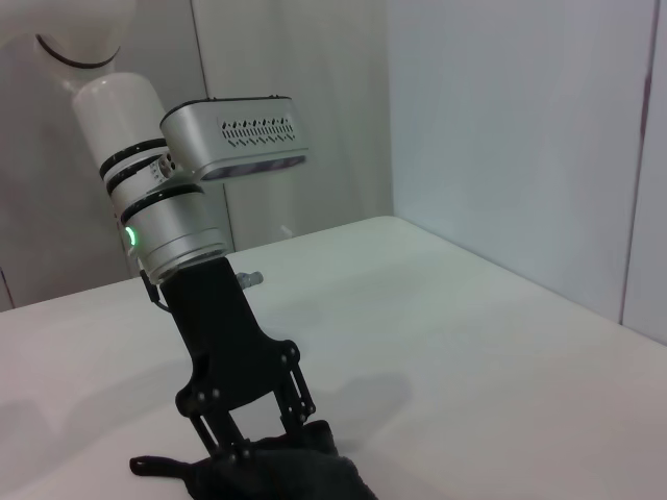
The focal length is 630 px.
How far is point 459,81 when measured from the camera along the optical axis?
70.3cm

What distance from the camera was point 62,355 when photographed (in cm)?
60.5

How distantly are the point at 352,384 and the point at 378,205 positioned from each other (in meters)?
0.773

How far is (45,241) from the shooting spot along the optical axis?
181.0 cm

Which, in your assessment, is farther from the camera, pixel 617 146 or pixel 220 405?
pixel 617 146

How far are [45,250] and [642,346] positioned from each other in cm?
168.3

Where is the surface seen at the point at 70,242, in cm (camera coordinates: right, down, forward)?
(-78.0, -2.8, 184.0)

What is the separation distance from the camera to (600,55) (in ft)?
1.750

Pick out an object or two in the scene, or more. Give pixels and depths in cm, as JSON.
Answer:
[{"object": "rag", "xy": [286, 475], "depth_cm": 38.9}]

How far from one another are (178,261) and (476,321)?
0.336 m

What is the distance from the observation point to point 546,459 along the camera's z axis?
1.420 ft

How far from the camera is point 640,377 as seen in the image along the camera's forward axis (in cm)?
51.0

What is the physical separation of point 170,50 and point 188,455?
161.7 cm

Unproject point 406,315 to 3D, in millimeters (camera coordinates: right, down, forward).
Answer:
(66, 63, 628)

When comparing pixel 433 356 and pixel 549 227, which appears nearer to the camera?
pixel 433 356

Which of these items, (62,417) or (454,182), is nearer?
(62,417)

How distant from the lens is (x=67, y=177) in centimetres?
177.2

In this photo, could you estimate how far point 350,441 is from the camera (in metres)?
0.461
